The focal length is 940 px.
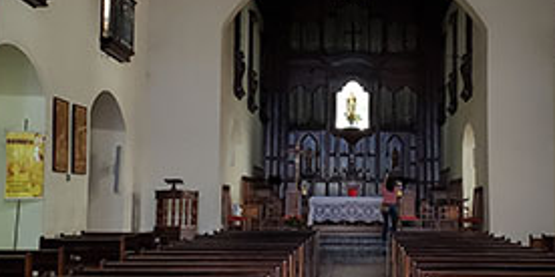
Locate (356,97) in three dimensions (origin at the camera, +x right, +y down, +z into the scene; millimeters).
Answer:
(2046, -1061, 24034)

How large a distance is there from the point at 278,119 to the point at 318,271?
9.54 m

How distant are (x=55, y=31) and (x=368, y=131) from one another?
13.8m

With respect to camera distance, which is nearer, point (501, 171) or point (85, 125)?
point (85, 125)

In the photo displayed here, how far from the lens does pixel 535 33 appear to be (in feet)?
48.1

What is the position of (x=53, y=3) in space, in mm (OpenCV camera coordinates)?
(-2507, -1523, 10576)

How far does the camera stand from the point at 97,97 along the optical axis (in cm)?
1269

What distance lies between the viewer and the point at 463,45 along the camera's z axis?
744 inches

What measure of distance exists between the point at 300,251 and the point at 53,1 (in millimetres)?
3921

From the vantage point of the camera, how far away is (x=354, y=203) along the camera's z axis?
20196mm

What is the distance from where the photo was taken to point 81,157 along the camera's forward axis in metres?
11.7

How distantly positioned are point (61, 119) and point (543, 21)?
786cm

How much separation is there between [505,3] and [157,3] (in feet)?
18.2

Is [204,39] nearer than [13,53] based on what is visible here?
No

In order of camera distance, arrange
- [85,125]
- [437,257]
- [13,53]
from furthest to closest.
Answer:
[85,125] > [13,53] > [437,257]

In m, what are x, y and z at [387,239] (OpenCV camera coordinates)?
(1.98, 1.83, 16.91)

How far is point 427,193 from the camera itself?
23.1 metres

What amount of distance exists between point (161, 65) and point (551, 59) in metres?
6.17

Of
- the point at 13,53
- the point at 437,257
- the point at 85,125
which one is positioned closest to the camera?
the point at 437,257

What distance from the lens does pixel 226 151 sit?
1597 centimetres

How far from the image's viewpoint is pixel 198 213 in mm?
14697

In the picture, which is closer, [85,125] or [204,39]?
[85,125]

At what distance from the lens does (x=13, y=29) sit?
30.4 feet
